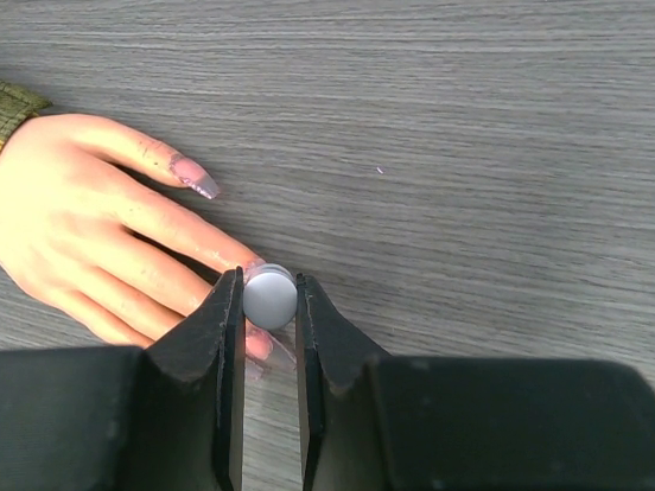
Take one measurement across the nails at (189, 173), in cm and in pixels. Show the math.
Real size ≈ 2.5 cm
Edges: (172, 159), (217, 195)
Size in pixels = √((217 − 172)² + (195 − 159)²) = 58 px
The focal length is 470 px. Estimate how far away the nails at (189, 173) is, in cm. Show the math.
Distance = focal length × real size / size in pixels = 470 × 2.5 / 58 = 20.3 cm
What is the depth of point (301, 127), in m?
0.198
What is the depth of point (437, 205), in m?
0.174
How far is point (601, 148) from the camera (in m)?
0.161
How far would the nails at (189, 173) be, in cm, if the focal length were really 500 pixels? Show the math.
Distance = focal length × real size / size in pixels = 500 × 2.5 / 58 = 21.6 cm
